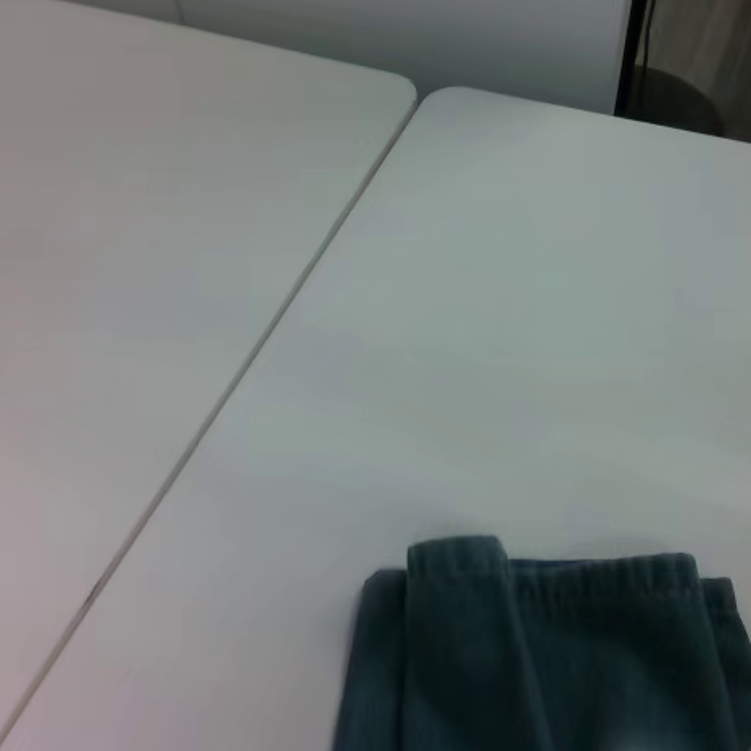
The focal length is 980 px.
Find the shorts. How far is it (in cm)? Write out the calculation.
Location: (558, 656)
Edge pixels: (350, 643), (750, 643)
Size in pixels = 750 − 350 = 400 px
True size ≈ 19.1 cm
Distance from the camera = focal length × true size / size in pixels = 980 × 19.1 / 400 = 46.8 cm
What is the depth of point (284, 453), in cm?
56.8
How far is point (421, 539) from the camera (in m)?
0.527
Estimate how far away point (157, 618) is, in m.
0.509
